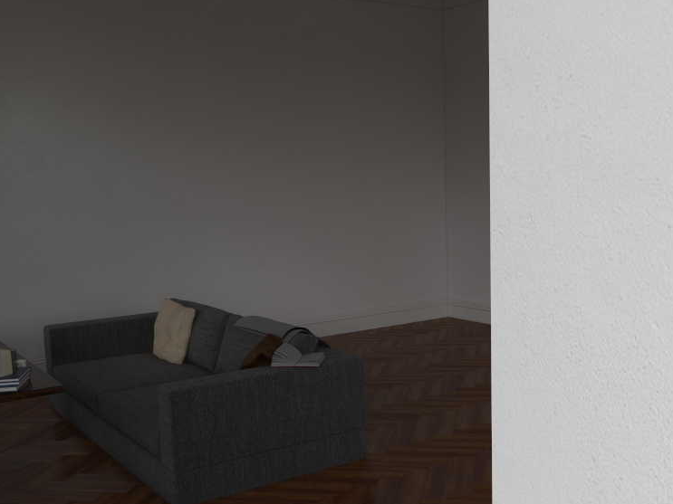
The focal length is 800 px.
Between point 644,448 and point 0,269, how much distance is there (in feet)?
23.4

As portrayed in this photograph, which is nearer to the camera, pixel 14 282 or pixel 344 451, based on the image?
pixel 344 451

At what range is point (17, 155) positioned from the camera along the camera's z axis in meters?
7.09

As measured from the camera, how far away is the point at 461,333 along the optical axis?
28.7ft

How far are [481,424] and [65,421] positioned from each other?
9.99 ft

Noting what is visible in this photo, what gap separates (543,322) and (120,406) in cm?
459

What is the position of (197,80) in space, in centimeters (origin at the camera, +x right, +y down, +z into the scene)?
(-134, -166, 795)

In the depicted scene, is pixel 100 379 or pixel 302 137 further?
pixel 302 137

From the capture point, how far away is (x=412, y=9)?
931cm

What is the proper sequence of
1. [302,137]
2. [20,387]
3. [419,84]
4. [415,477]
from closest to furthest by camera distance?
[20,387], [415,477], [302,137], [419,84]

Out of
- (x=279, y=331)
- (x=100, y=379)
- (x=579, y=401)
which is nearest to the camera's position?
(x=579, y=401)

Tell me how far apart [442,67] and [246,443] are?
20.8 ft

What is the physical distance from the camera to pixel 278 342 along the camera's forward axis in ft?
16.3

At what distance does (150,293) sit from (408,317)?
318 centimetres

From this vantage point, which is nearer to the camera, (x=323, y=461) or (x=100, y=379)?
(x=323, y=461)

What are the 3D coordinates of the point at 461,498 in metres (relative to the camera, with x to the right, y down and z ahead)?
(0.67, 1.32, 4.21)

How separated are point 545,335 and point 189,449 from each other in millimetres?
3774

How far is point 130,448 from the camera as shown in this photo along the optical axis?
15.7ft

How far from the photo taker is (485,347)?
7951 mm

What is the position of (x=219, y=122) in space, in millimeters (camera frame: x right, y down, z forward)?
(-1151, -1276, 8093)

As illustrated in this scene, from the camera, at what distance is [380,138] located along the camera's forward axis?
30.1 ft

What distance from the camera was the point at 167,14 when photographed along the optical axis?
7752 millimetres

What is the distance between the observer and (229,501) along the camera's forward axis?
431cm
